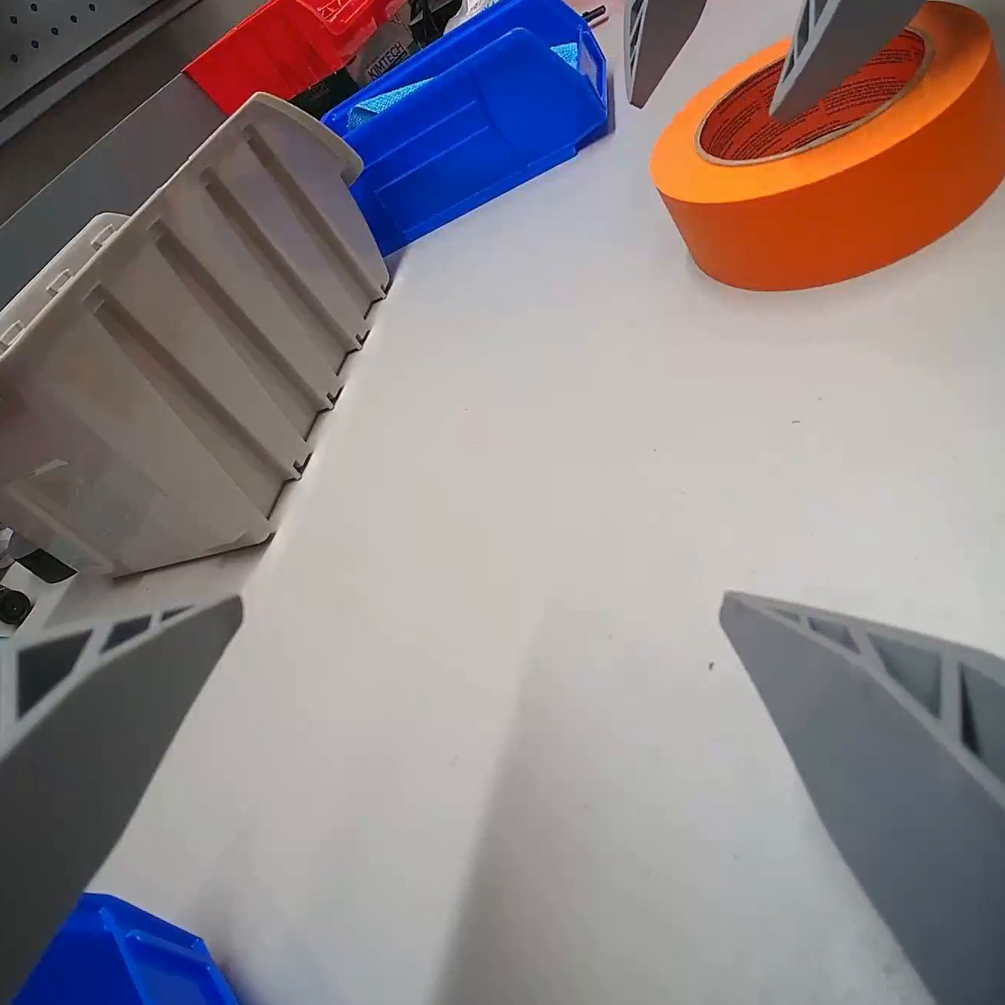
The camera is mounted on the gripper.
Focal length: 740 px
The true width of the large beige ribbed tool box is 0.234 m.
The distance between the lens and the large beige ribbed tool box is 0.261 m.
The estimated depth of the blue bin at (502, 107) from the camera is 0.391 m.
